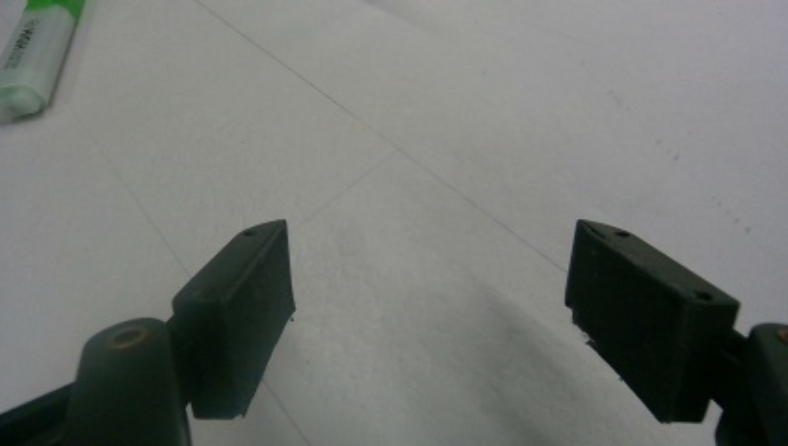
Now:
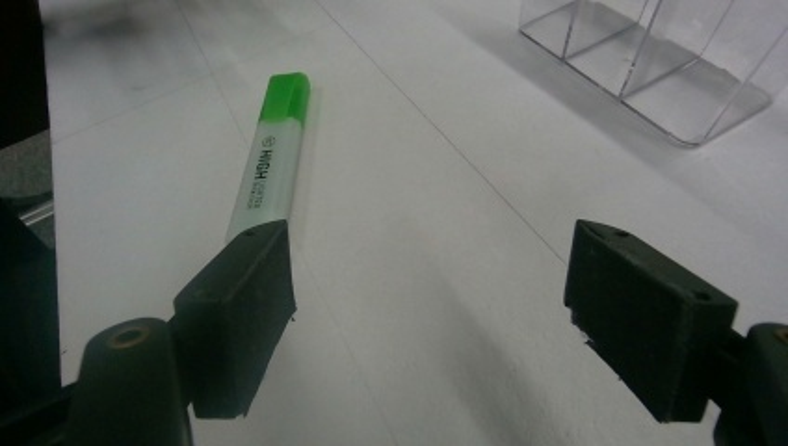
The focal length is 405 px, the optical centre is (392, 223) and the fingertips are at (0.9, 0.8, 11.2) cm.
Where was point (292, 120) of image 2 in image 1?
[59, 7]
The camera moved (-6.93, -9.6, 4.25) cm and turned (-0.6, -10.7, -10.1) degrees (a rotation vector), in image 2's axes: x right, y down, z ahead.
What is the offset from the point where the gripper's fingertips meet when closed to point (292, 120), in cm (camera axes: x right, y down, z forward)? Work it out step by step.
Same point in image 1: (59, 7)
Lens distortion: small
With the camera's turn undone = (59, 7) rotated by (0.6, 10.7, 10.1) degrees = (205, -17)
Disparity in y = -17 - 120 = -137 px
Pixels from centre = -17 - 223 = -240 px
Depth = (focal length * move down - pixels from centre * move ahead) / disparity = (405 * (-9.6) - (-240) * 4.25) / (-137) = (-3888 - (-1020)) / (-137) = -2868 / (-137) = 20.9 cm
Right of the camera = (x - centre x) * depth / focal length = (292 - 392) * 20.9 / 405 = -5.2 cm
Down from the camera = (y - centre y) * depth / focal length = (120 - 223) * 20.9 / 405 = -5.3 cm
From the fingertips = (right, down, depth) - fingertips = (-5.2, -5.3, 20.9) - (0.9, 0.8, 11.2) = (-6.1, -6.1, 9.7) cm
If I closed now, would that point be between the fingertips? no
